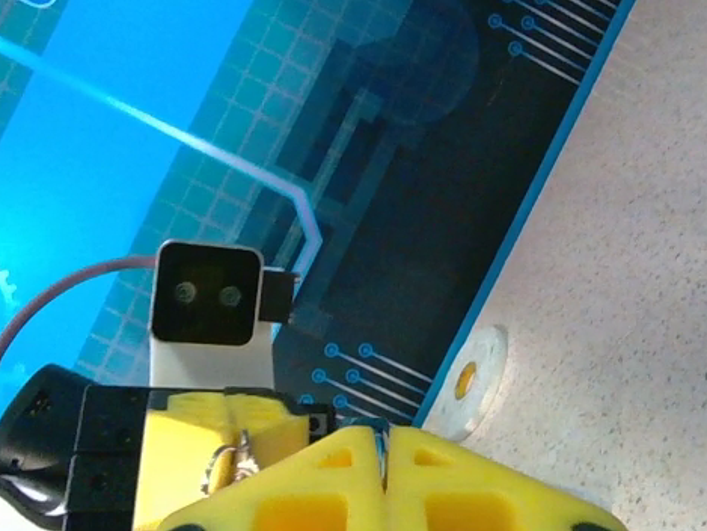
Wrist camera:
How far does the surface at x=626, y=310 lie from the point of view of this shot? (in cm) Roughly 40 cm
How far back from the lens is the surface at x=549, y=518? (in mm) Roughly 64 mm
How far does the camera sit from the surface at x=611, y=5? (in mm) Roughly 736 mm
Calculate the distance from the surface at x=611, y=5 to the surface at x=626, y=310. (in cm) Roughly 52 cm
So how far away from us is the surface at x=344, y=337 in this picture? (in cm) Roughly 75 cm
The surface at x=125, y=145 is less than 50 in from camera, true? Yes
